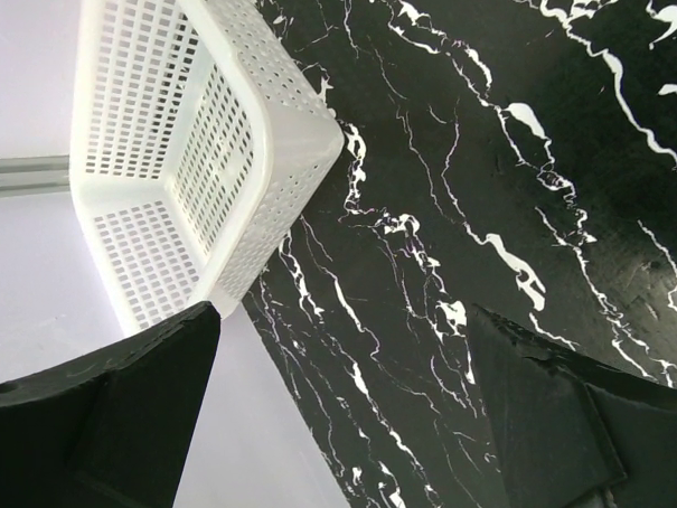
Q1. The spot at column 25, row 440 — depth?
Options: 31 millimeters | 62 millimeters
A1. 62 millimeters

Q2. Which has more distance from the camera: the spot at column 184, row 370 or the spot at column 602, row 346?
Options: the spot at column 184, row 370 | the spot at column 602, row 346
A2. the spot at column 602, row 346

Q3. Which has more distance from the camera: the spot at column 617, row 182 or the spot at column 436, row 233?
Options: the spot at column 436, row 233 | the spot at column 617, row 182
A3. the spot at column 436, row 233

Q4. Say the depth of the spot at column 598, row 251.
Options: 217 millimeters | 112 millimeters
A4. 217 millimeters

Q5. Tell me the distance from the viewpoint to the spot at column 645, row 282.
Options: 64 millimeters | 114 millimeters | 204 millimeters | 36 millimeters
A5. 204 millimeters

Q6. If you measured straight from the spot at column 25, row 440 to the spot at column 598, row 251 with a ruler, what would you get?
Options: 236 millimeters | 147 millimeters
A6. 236 millimeters

